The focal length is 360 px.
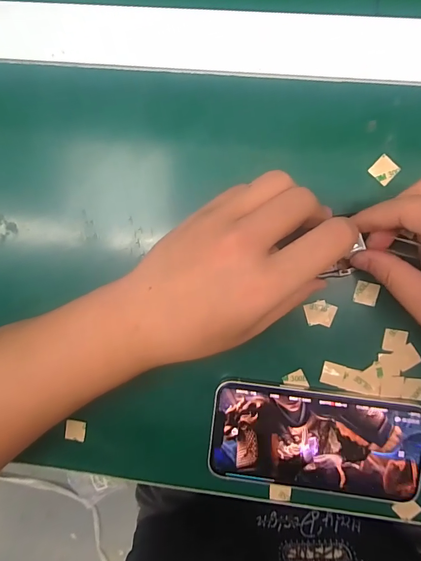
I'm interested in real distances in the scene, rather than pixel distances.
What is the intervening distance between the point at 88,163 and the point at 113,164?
67 millimetres

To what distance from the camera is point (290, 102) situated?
98.0cm

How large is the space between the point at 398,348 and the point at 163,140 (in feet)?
2.873

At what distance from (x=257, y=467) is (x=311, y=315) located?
11.5cm

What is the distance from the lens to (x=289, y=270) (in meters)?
0.179

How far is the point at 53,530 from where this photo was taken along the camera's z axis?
1.110 metres

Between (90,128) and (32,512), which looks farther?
(32,512)

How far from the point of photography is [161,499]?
1.412ft

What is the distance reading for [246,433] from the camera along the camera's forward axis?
10.07 inches

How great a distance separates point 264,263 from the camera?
0.177 metres

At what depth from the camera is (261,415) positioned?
25.4 centimetres

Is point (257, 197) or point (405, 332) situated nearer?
point (257, 197)

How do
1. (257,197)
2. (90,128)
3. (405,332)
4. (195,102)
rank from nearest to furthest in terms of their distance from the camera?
(257,197) < (405,332) < (90,128) < (195,102)

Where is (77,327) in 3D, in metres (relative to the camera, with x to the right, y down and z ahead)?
(-0.078, 0.028, 0.214)

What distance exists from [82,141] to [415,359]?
84.2cm

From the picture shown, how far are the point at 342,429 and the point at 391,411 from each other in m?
0.036

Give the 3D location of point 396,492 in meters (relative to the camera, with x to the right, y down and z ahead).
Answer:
(0.129, 0.147, 0.252)

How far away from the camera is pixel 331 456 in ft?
0.831

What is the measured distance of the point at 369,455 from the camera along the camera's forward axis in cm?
25.1

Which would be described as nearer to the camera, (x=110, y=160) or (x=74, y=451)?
(x=74, y=451)

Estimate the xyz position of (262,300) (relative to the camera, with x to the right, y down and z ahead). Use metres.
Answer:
(0.026, 0.010, 0.182)

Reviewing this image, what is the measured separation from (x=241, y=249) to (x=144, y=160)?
870 mm

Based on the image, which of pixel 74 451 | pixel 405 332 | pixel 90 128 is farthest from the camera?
pixel 90 128
